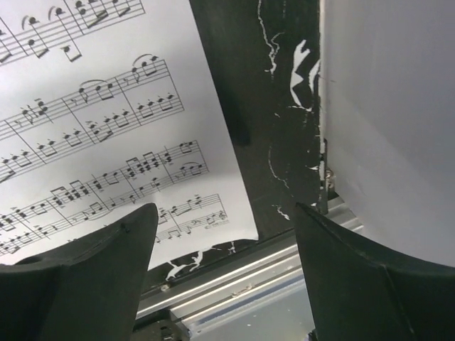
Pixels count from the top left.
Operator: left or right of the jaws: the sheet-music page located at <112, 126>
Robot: Left, that's it.
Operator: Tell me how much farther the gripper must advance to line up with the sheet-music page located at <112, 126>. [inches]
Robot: The sheet-music page located at <112, 126>: 0.7 inches.
